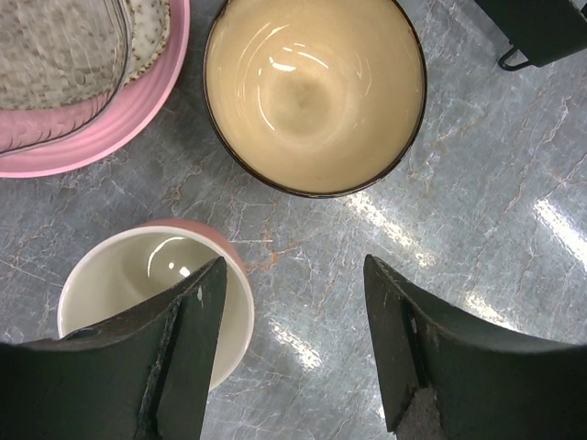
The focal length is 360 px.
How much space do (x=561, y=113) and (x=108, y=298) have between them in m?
0.378

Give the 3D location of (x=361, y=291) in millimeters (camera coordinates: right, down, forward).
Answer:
(50, 56, 287)

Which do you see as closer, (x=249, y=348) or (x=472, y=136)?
(x=249, y=348)

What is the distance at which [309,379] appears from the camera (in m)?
0.284

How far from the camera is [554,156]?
312mm

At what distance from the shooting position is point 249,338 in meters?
0.165

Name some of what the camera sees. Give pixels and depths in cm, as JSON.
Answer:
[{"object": "speckled plate", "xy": [150, 35], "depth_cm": 22.7}, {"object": "salmon-pink mug", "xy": [138, 275], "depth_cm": 25.1}, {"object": "amber-rimmed bowl", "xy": [312, 92], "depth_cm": 25.3}, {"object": "pink plate", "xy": [138, 119], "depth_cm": 21.7}]

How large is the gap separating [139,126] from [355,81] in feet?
0.468

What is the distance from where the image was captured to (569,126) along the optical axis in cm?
31.3

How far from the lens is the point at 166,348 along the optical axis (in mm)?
84

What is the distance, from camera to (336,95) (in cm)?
25.4

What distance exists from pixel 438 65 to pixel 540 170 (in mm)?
131

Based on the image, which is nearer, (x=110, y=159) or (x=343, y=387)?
(x=110, y=159)

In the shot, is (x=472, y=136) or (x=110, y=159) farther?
(x=472, y=136)

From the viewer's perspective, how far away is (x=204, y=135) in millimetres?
252

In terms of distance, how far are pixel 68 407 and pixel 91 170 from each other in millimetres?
221

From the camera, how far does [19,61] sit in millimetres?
215

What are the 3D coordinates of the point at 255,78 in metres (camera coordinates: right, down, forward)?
(-0.028, -0.093, 0.233)
